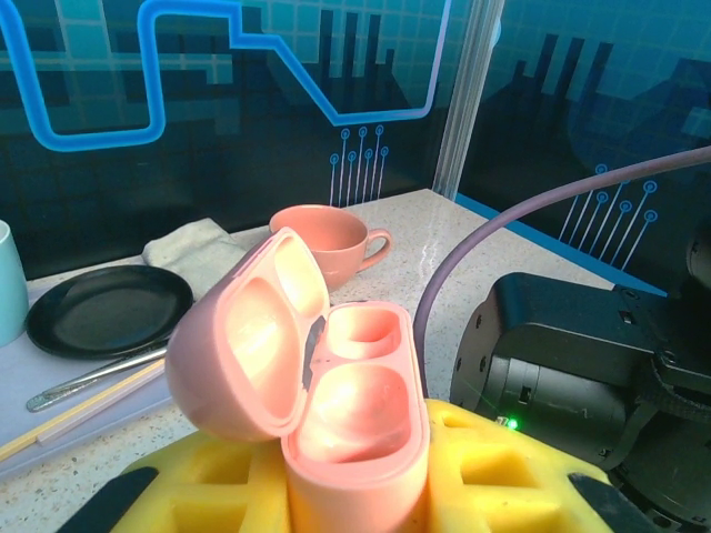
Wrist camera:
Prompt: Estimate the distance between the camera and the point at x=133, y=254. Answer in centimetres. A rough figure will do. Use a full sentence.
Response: Along the camera's viewing axis, the point at x=133, y=254 is 56 centimetres out.

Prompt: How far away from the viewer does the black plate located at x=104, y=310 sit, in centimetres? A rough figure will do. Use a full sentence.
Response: In this image, the depth of the black plate located at x=104, y=310 is roughly 44 centimetres.

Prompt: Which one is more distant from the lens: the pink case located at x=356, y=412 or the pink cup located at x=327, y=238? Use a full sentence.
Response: Out of the pink case located at x=356, y=412 and the pink cup located at x=327, y=238, the one further from the camera is the pink cup.

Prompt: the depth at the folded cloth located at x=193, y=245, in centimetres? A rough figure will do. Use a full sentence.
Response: Seen from the camera, the folded cloth located at x=193, y=245 lies at a depth of 54 centimetres.

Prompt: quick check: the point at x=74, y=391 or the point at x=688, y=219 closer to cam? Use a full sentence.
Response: Between the point at x=74, y=391 and the point at x=688, y=219, the one more in the foreground is the point at x=74, y=391.

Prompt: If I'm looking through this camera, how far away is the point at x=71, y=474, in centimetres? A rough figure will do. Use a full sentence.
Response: The distance from the camera to the point at x=71, y=474 is 31 centimetres.

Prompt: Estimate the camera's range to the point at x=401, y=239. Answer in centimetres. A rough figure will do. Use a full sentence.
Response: The camera sees the point at x=401, y=239 at a depth of 67 centimetres.

